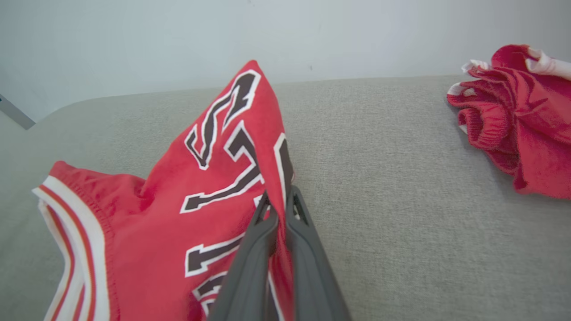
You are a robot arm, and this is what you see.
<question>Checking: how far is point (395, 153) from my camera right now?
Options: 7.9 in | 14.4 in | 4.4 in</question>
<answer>7.9 in</answer>
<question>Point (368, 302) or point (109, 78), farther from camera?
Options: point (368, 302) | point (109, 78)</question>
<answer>point (109, 78)</answer>
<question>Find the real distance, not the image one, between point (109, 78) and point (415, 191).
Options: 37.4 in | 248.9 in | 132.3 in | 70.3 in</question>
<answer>37.4 in</answer>
